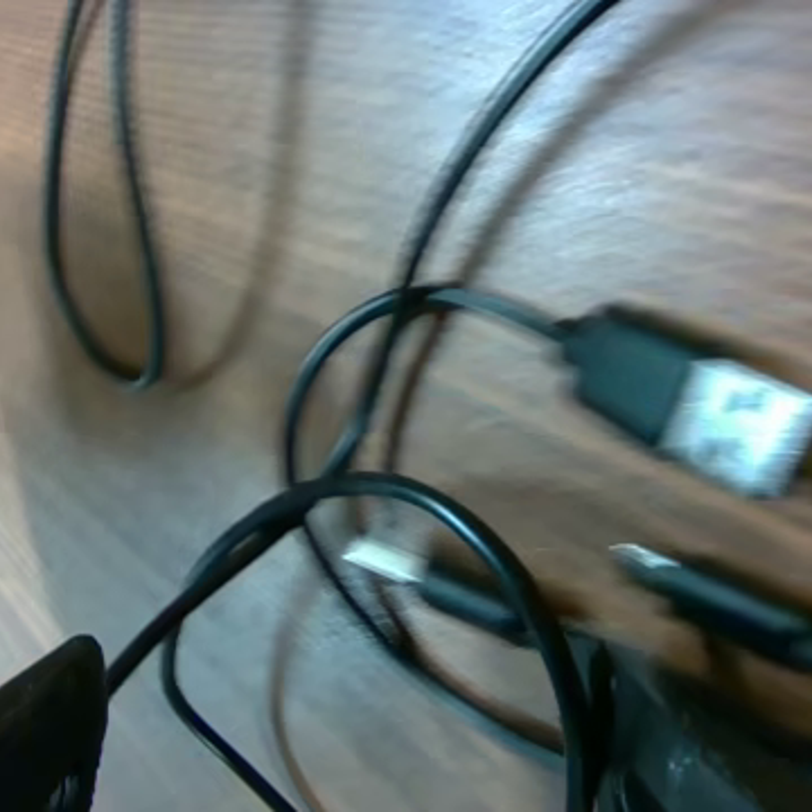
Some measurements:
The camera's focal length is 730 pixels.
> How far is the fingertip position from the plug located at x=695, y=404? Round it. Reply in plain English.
2 inches from the fingertips.
